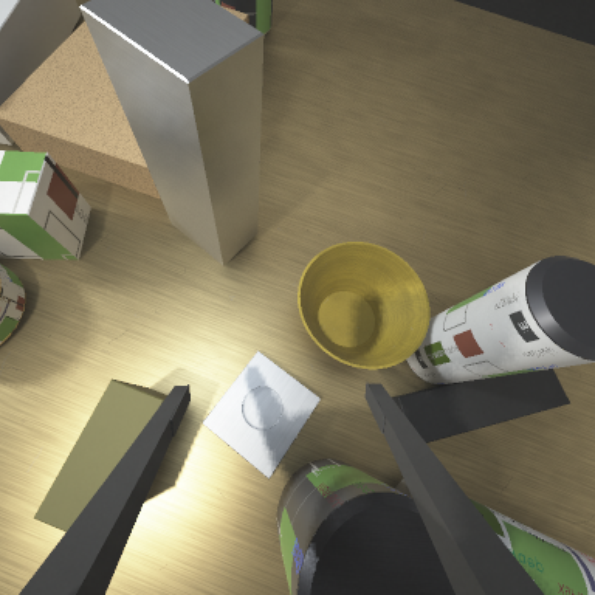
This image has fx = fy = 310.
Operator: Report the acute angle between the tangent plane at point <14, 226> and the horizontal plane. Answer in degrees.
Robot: 90 deg
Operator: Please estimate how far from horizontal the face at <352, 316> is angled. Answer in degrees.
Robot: 0 deg
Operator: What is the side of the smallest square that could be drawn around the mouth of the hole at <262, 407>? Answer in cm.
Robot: 3.1 cm
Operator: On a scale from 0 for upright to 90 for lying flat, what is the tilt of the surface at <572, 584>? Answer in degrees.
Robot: 73 deg
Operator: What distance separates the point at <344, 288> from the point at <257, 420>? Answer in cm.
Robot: 13.2 cm
